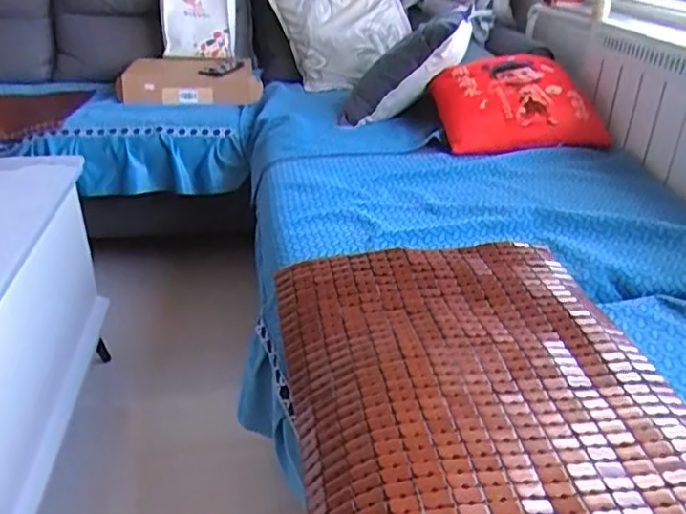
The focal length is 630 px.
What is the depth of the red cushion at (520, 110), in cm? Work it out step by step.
Edges: (437, 113), (591, 103)
Real size ~ 34.7 cm
Size in pixels = sqrt((591 - 437)**2 + (113 - 103)**2) = 154 px
Depth = focal length * real size / size in pixels = 630 * 34.7 / 154 = 142.0 cm
